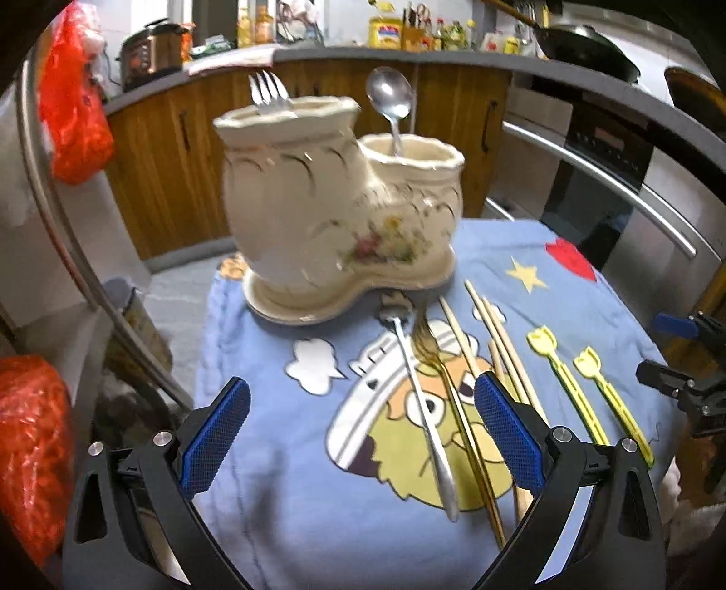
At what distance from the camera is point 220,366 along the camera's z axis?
17.6 centimetres

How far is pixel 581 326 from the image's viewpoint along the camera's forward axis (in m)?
0.212

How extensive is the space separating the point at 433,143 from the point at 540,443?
0.216 m

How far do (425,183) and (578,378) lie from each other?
7.77 inches

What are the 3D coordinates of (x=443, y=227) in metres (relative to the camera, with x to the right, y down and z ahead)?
(0.055, -0.050, 0.183)

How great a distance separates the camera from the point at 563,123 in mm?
369

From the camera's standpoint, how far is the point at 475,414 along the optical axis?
0.538ft

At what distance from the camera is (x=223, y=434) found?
0.269ft

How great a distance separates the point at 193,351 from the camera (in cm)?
76.1

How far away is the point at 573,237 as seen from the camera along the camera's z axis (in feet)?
1.481

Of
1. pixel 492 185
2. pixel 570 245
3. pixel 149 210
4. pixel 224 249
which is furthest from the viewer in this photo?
pixel 224 249

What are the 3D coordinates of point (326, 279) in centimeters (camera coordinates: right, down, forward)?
(-2.5, -1.3, 18.1)

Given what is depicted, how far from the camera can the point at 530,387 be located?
6.78 inches

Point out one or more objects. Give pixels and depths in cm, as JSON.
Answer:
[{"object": "loose spoon", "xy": [420, 404], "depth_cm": 16.9}, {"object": "two-cup holder", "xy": [336, 204], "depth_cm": 14.4}, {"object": "gold fork", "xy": [457, 403], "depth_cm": 16.7}]

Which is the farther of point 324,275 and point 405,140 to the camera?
point 405,140

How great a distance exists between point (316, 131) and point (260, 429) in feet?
0.557

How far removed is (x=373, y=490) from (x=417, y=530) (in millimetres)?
36

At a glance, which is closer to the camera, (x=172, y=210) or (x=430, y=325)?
(x=430, y=325)
